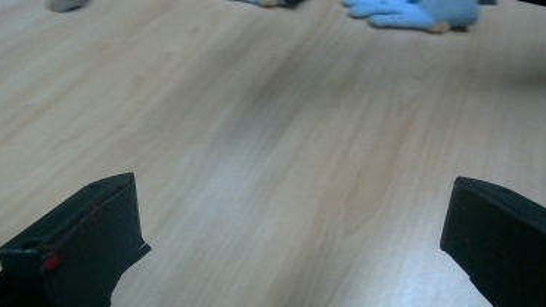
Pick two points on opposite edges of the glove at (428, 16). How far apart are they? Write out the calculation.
Real size ≈ 12.7 cm
Endpoints: (350, 16), (477, 16)
Size in the image = 477 − 350 = 127 px
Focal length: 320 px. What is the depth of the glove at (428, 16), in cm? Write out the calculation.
Depth = focal length × real size ÷ size in the image = 320 × 12.7 ÷ 127 = 32.0 cm
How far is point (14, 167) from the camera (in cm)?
23.8
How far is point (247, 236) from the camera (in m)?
0.20
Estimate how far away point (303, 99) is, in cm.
27.7
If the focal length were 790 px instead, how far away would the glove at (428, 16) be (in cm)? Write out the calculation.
Depth = focal length × real size ÷ size in the image = 790 × 12.7 ÷ 127 = 79.0 cm
